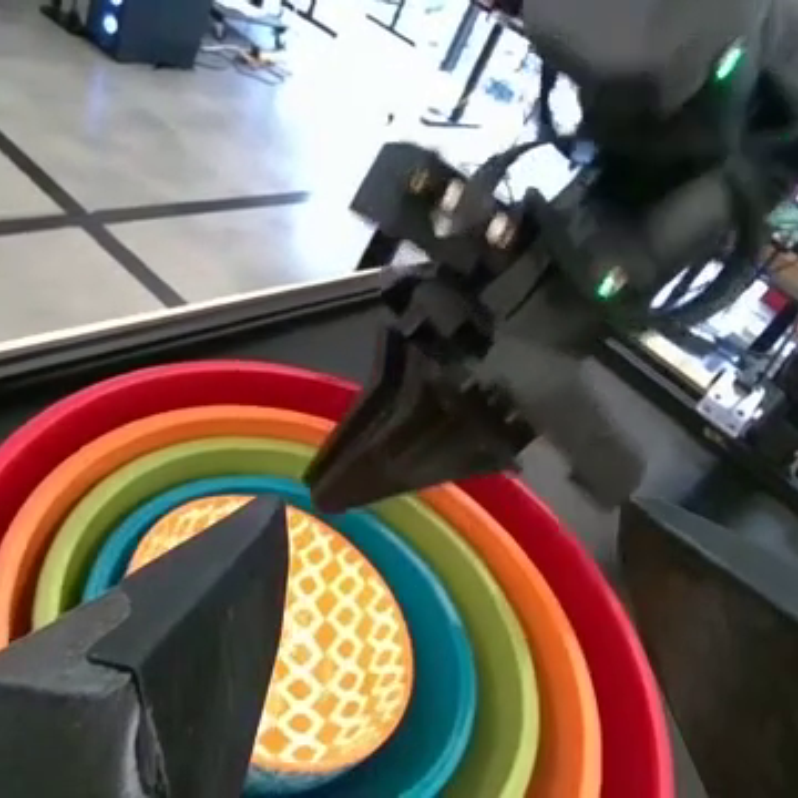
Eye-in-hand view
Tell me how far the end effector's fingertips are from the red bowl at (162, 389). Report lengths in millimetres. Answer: 217 mm.
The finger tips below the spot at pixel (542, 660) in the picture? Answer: No.
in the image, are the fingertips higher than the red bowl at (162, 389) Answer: No.
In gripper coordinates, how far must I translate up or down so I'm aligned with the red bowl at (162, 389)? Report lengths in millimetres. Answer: Down 40 mm.
